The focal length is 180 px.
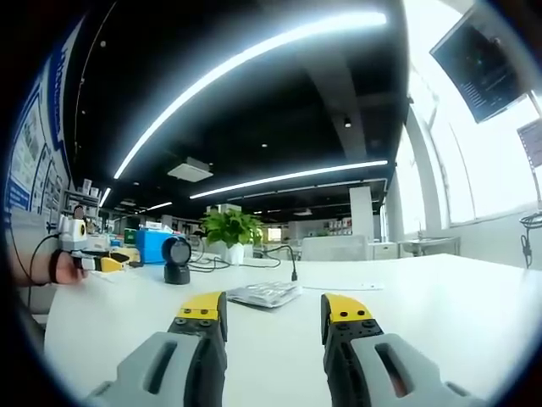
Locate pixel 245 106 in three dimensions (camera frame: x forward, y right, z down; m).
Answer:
(2.325, -0.545, -1.538)

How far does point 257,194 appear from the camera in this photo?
17.295 feet

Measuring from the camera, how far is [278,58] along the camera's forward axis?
1.543 m

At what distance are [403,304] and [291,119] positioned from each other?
9.484ft

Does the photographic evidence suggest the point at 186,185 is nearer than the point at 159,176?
No

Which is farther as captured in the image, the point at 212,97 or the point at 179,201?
the point at 179,201

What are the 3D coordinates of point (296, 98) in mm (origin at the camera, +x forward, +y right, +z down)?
(2209, 215, -1579)

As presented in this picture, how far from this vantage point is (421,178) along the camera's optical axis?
198.1cm

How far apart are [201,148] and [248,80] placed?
190.9cm

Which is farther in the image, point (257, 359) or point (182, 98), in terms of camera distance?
point (182, 98)

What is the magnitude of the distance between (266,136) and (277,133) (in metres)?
0.207

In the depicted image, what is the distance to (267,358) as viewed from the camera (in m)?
0.148

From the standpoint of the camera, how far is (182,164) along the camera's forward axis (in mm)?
3536

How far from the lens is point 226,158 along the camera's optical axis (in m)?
3.712

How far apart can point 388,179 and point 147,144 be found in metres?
6.139

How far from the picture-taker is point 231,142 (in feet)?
10.432

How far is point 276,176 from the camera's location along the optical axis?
440.1cm

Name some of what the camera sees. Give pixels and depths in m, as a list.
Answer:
- potted plant [229,231]: 0.918 m
- paper slip [343,287]: 0.428 m
